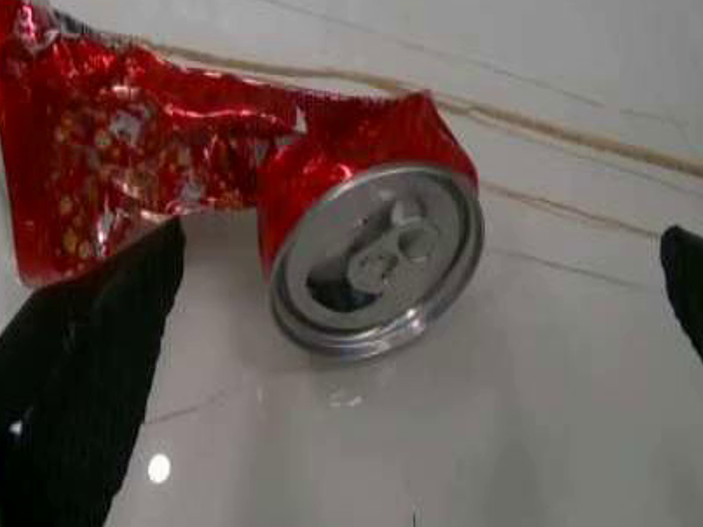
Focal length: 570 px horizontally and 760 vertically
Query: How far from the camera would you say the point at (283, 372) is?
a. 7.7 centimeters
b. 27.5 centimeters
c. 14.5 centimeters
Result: c
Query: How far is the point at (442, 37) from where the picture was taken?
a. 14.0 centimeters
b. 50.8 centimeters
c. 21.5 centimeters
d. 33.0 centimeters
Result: c
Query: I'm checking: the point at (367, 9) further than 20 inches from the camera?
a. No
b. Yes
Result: a
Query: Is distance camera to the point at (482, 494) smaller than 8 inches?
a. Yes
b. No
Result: a
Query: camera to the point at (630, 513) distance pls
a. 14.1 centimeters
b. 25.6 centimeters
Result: a
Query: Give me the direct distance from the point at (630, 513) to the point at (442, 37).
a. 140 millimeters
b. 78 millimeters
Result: a
